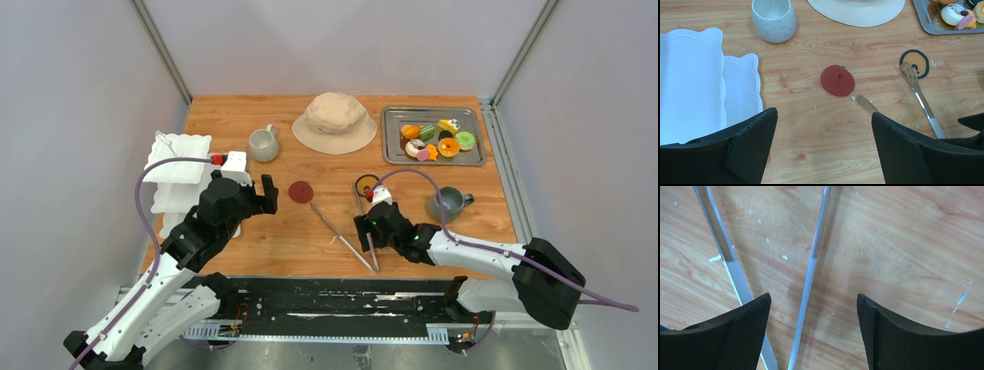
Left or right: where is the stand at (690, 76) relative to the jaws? The stand at (690, 76) lies to the gripper's left.
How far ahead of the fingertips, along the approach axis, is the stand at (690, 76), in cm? Looking down the gripper's axis, the fingertips are behind the stand at (690, 76) by 14.2 cm.
